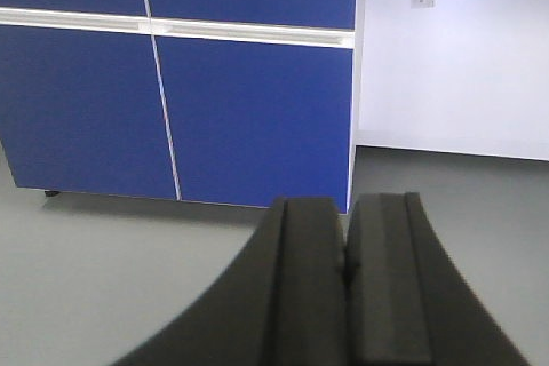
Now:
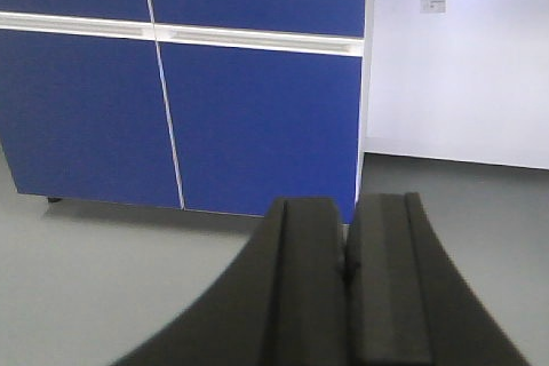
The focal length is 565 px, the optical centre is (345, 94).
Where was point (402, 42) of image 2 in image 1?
[392, 36]
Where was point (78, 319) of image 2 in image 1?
[77, 308]
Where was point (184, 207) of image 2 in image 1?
[180, 198]
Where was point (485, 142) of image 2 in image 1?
[474, 133]
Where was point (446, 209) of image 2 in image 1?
[437, 199]
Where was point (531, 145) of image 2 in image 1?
[519, 136]
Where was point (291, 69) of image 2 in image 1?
[284, 61]
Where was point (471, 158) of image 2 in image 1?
[461, 149]
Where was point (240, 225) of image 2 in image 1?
[235, 216]
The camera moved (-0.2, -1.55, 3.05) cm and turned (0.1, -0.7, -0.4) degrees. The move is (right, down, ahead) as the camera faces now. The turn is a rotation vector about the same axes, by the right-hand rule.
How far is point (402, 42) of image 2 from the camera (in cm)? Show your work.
Match in image 1: (392, 36)
Lens distortion: small
With the camera's turn undone = (392, 36) rotated by (-0.1, 0.7, 0.4) degrees = (399, 37)
Disparity in y = 37 - 42 = -5 px, too small to triangulate
Depth ~ 135.2 cm
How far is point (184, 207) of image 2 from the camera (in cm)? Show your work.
Match in image 1: (180, 198)
Lens distortion: small
With the camera's turn undone = (180, 198) rotated by (-0.1, 0.7, 0.4) degrees = (187, 198)
Disparity in y = 198 - 207 = -9 px, too small to triangulate
Depth ~ 126.6 cm
